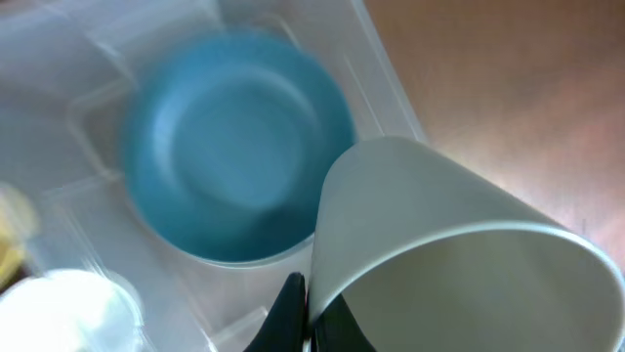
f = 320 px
Operator: Of the spot at pixel column 533, row 156 and the spot at pixel column 143, row 206, which is a longer way from the camera?
Robot: The spot at pixel column 533, row 156.
Operator: Does the spot at pixel column 586, row 109 lie farther from the camera than the spot at pixel column 104, row 337? Reply YES or NO.
Robot: YES.
Operator: In this picture, how far from the camera is the spot at pixel column 112, row 268?
Robot: 32.2 centimetres.
Operator: Quick one: depth of the spot at pixel column 597, row 114?
Robot: 45.2 centimetres.
Operator: What distance is there between the spot at pixel column 533, row 156 and the spot at pixel column 147, row 147?
Robot: 47.2 centimetres.
Operator: Find the depth of the spot at pixel column 147, row 147.
Robot: 28.0 centimetres.
